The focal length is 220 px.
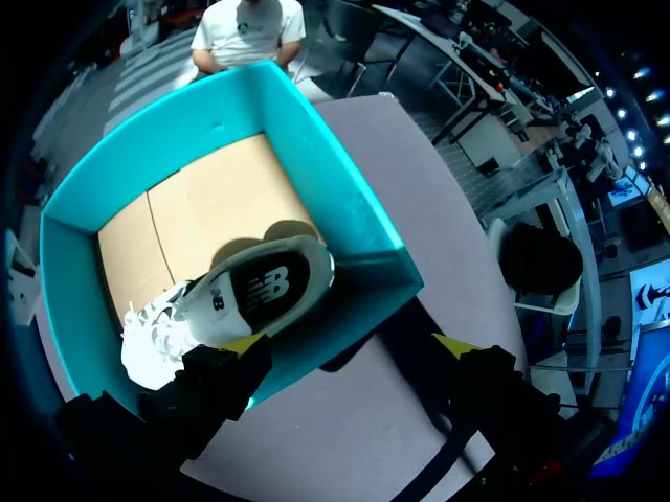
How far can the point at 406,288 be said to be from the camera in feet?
0.574

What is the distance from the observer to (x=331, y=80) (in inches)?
55.19

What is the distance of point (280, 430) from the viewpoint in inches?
8.80

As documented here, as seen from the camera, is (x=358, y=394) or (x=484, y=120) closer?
(x=358, y=394)

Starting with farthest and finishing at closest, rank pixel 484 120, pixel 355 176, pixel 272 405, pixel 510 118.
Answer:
pixel 484 120, pixel 510 118, pixel 272 405, pixel 355 176

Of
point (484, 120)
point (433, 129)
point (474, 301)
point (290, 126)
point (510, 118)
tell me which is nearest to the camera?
point (290, 126)

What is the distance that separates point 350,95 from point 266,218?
1.283 meters

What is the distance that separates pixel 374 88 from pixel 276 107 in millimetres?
1875

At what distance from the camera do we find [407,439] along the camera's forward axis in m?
0.274

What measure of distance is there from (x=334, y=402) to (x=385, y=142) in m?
0.442

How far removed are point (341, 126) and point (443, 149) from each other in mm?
1631

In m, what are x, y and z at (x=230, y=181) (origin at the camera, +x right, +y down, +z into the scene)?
(-0.166, -0.106, 0.264)

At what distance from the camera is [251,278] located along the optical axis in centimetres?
23.7

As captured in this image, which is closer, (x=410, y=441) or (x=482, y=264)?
(x=410, y=441)

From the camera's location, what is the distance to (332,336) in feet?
0.549

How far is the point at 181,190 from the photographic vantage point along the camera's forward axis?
0.237 m

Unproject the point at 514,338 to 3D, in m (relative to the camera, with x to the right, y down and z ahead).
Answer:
(0.402, 0.198, 0.401)

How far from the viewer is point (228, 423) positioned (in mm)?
203

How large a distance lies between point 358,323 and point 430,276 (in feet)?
0.713

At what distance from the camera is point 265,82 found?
0.624ft

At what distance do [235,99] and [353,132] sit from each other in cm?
22.3

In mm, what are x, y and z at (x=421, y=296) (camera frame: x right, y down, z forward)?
(112, 61, 329)
